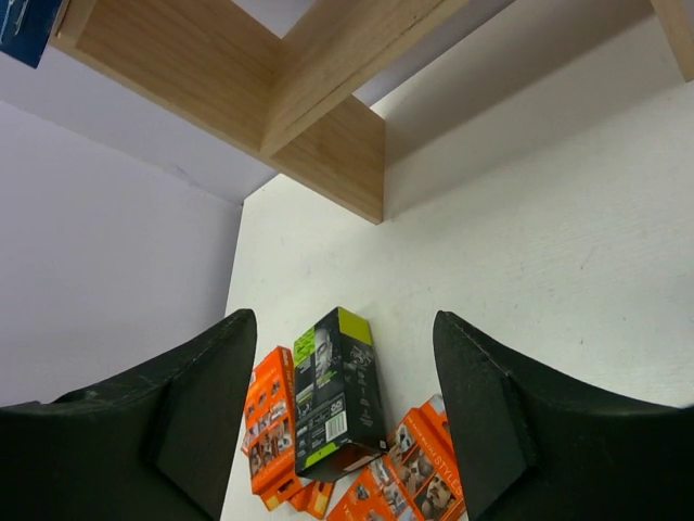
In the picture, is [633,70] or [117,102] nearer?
[633,70]

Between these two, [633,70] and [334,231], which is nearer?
[633,70]

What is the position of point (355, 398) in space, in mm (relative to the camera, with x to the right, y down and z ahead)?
(11, 153, 467)

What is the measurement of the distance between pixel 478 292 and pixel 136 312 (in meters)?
0.666

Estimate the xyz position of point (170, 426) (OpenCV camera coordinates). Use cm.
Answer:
(-3.3, 3.2, 8.0)

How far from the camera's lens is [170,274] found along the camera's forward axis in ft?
2.965

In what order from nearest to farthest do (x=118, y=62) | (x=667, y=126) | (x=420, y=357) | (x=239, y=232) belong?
1. (x=667, y=126)
2. (x=118, y=62)
3. (x=420, y=357)
4. (x=239, y=232)

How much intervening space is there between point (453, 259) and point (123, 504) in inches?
18.53

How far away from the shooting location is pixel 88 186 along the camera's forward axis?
2.753 feet

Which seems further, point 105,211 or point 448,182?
point 105,211

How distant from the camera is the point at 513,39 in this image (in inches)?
21.76

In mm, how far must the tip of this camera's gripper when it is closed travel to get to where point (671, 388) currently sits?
306

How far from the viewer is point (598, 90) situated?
0.440 metres

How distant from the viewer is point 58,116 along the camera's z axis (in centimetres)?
81.5

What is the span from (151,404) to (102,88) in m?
0.854

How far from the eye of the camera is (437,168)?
1.902 ft

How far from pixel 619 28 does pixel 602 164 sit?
0.525 feet

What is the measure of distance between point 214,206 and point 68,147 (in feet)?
1.039

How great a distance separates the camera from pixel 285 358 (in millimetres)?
632

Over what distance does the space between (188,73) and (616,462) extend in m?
0.513

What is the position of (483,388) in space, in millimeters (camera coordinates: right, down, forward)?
(30, 28, 93)

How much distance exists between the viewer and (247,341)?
13.9cm

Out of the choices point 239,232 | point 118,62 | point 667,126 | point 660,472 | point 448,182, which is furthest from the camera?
point 239,232

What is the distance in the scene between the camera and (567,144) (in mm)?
446

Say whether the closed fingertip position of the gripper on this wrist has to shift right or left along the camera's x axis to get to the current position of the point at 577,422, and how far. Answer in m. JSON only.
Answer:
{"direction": "right", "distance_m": 0.033}

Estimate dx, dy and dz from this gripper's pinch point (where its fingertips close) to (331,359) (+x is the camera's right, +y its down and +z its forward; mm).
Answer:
(-13, 102, 361)

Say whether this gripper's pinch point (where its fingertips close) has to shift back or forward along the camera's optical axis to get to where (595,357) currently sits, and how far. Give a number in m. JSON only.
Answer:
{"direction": "forward", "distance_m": 0.209}
